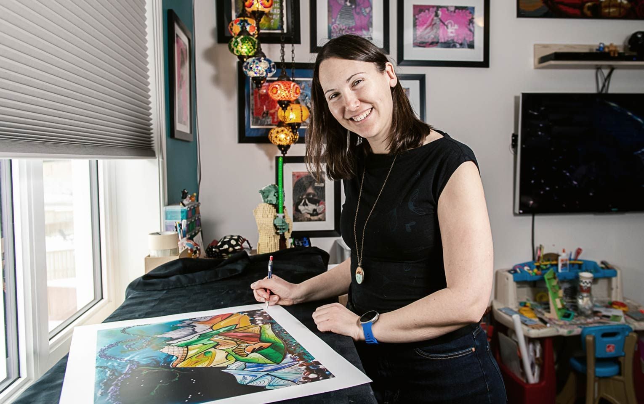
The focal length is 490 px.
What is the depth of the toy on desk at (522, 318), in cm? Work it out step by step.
Endpoints: (498, 308), (543, 327)
True size ≈ 25.0 cm
Size in pixels = √((543 - 498)² + (327 - 308)²) = 49 px
Depth = focal length · true size / size in pixels = 490 · 25.0 / 49 = 250.0 cm
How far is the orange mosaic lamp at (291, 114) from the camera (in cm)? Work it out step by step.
Endpoints: (301, 104), (283, 125)
True size ≈ 13.1 cm
Size in pixels = √((301 - 283)² + (125 - 104)²) = 28 px
Depth = focal length · true size / size in pixels = 490 · 13.1 / 28 = 229.2 cm
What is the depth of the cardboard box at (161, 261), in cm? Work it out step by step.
Endpoints: (144, 272), (178, 256)
True size ≈ 12.0 cm
Size in pixels = √((178 - 144)² + (272 - 256)²) = 38 px
Depth = focal length · true size / size in pixels = 490 · 12.0 / 38 = 154.7 cm
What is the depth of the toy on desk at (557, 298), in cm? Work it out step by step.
Endpoints: (547, 271), (569, 320)
True size ≈ 28.9 cm
Size in pixels = √((569 - 547)² + (320 - 271)²) = 54 px
Depth = focal length · true size / size in pixels = 490 · 28.9 / 54 = 262.2 cm
